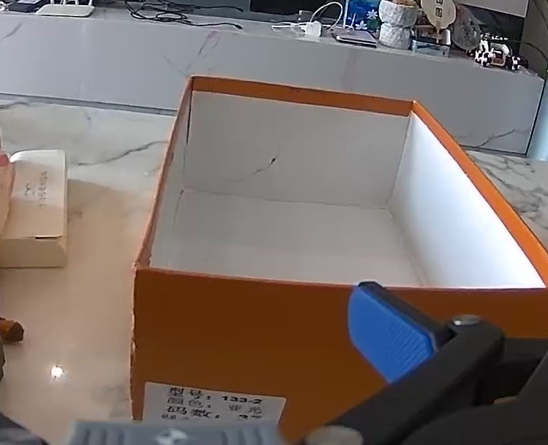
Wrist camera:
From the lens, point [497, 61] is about 185.8cm away.
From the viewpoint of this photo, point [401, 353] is 11.2cm away.
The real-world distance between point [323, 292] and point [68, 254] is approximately 25.1cm.
